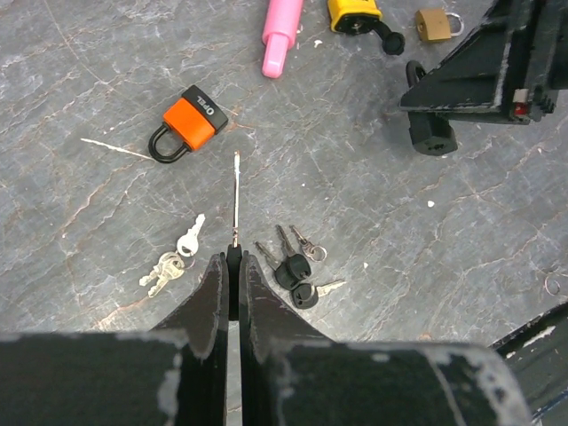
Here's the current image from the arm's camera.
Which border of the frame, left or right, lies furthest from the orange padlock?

right

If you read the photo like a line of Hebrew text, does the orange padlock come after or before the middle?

after

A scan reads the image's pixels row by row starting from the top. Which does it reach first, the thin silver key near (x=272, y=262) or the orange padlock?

the orange padlock

